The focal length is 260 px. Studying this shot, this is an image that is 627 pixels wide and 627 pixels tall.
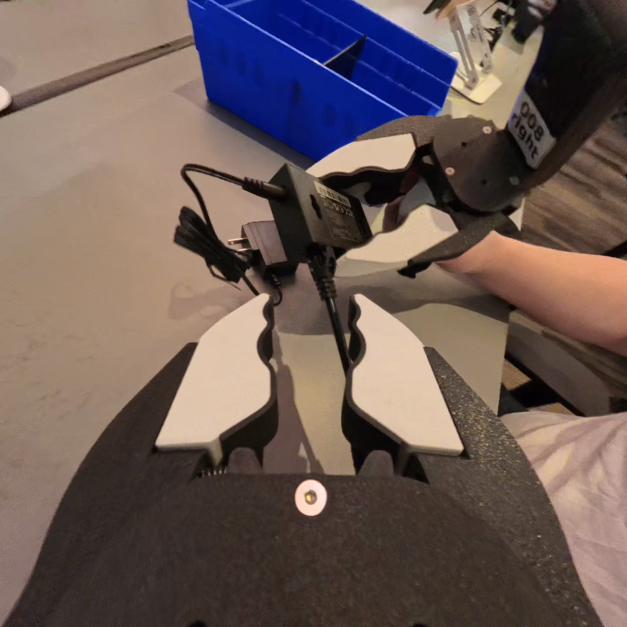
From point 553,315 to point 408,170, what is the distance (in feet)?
0.823

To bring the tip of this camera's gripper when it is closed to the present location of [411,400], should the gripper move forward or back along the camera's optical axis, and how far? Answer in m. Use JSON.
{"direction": "back", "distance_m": 0.071}

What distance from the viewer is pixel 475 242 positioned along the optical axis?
0.169 meters

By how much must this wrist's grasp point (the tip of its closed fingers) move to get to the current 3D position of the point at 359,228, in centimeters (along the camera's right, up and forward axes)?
(3.4, 5.4, 4.7)

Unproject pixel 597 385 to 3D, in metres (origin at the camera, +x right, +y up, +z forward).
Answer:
(0.516, -0.132, 0.479)

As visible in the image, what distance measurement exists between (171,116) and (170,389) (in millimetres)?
390

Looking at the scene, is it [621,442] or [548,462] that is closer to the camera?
[621,442]

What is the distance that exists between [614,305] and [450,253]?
0.260 m

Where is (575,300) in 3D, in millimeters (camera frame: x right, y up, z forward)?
(283, 14, 285)

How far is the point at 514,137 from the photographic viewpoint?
173 mm

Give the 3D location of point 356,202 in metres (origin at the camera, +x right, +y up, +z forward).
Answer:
(0.034, 0.086, 0.205)

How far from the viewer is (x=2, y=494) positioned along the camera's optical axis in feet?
0.506

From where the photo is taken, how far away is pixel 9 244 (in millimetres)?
214

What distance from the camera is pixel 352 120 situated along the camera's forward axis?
0.289 m

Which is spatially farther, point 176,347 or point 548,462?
point 548,462

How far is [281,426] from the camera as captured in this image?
20.7 centimetres

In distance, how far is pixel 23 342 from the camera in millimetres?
189

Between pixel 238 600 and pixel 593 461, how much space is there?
13.23 inches

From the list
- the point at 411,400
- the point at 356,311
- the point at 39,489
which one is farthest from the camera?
the point at 39,489

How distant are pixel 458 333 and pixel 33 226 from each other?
1.370ft

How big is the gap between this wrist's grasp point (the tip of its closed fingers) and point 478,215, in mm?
126

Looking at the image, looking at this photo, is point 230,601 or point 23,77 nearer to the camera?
point 230,601

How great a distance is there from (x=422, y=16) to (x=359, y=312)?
1.213 m

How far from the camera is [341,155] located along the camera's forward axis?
0.179m

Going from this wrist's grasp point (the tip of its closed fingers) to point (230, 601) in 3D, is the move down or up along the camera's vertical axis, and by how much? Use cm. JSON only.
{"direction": "down", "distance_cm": 5.0}

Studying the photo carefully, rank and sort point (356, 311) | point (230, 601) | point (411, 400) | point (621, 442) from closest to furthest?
point (230, 601) → point (411, 400) → point (356, 311) → point (621, 442)

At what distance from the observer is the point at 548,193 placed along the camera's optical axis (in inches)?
76.70
